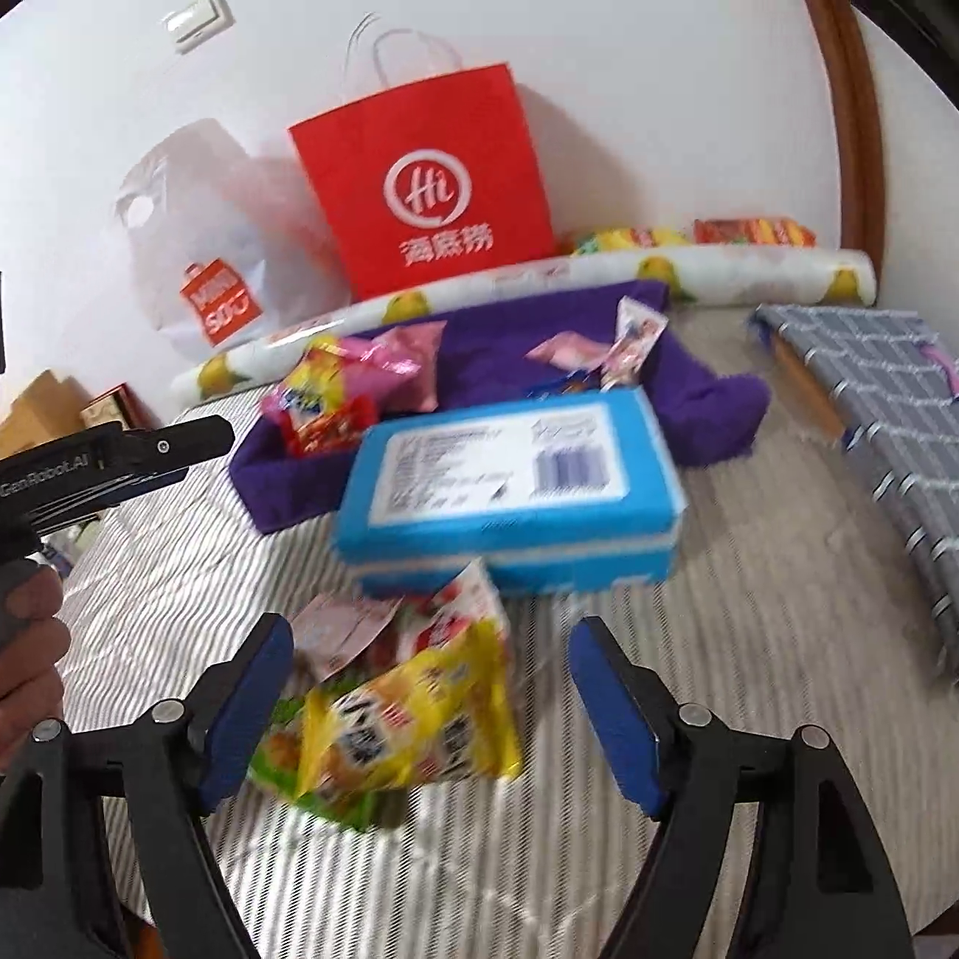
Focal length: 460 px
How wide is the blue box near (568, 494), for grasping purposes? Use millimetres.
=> 97
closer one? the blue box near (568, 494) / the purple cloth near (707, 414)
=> blue box
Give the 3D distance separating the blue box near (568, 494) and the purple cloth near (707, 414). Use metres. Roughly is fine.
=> 0.12
